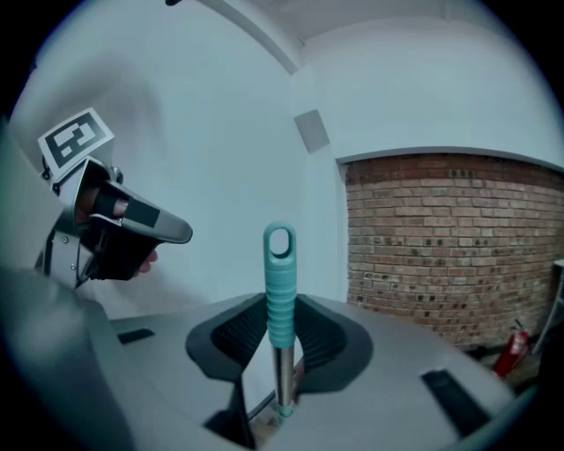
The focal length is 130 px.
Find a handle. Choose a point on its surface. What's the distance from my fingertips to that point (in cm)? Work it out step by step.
Where the fingertips would meet: at (274, 288), depth ≈ 10.7 cm
Handle: at (280, 284), depth ≈ 9.2 cm
Ahead = object depth − fingertip depth = 9.2 − 10.7 = -1.5 cm
Right of the fingertips ≈ 0.5 cm
Down from the fingertips ≈ -1.1 cm
Total distance = √(ahead² + right² + down²) = √((-1.5)² + 0.5² + (-1.1)²) = 1.9 cm
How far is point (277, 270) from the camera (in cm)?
9.2
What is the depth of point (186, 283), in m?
0.252
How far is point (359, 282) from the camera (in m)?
0.791
